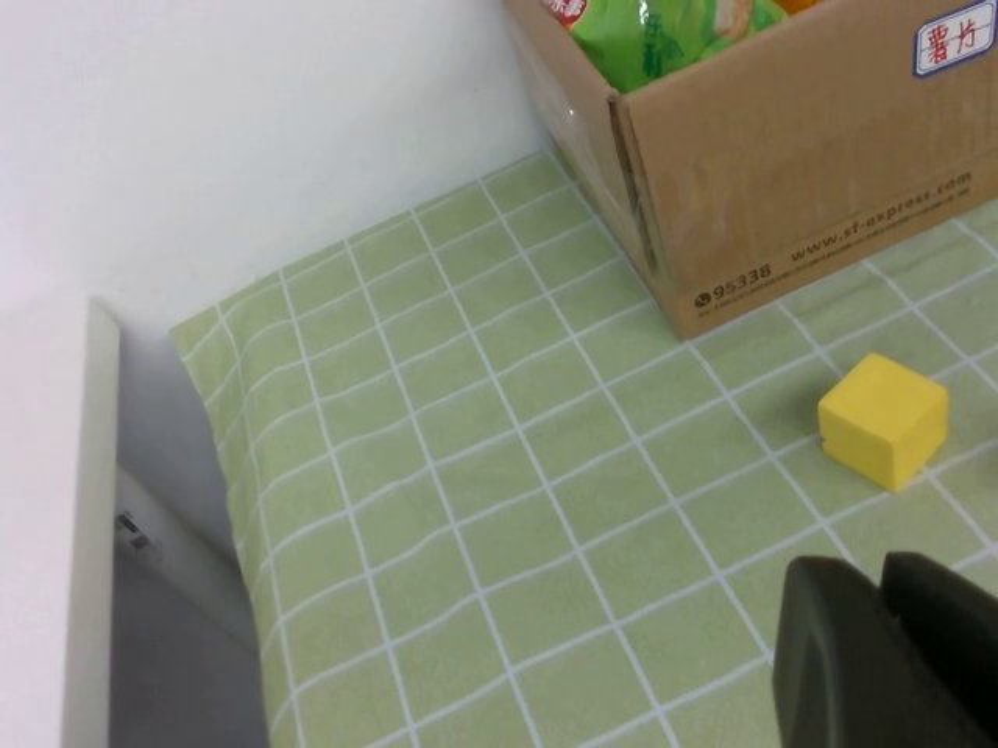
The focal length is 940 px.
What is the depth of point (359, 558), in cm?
46.5
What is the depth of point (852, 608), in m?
0.095
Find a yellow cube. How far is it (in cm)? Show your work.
Pixel: (883, 419)
Edges: (831, 389), (937, 451)
Size in pixels = sqrt((937 - 831)^2 + (451 - 389)^2) = 123 px
Physical size: about 5.3 cm
Distance from the camera = focal length * physical size / size in pixels = 940 * 5.3 / 123 = 40.5 cm
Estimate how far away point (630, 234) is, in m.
0.472
